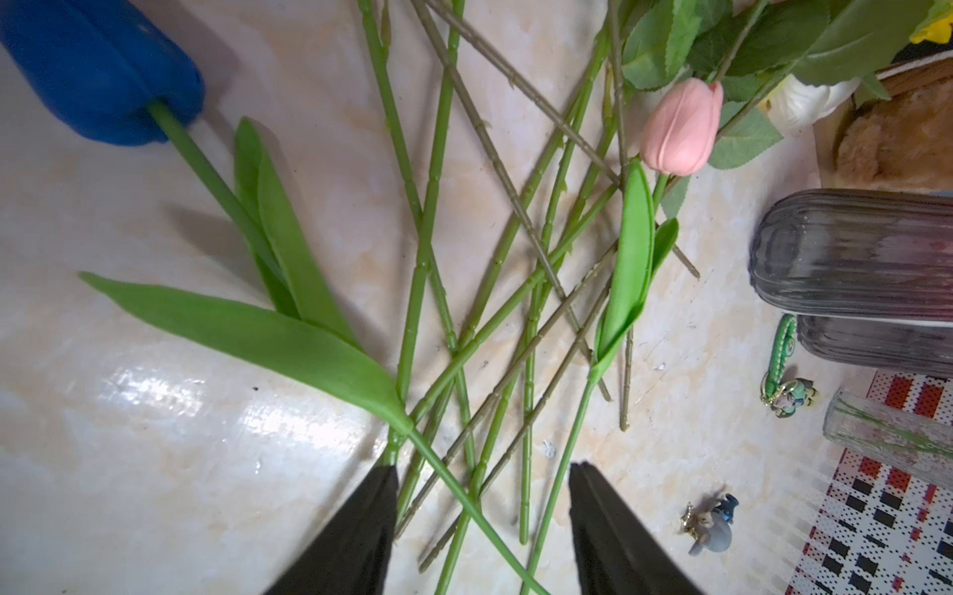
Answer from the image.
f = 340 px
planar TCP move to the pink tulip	right: 0.096 m and up: 0.080 m
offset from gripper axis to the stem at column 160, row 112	left: 0.091 m and up: 0.088 m
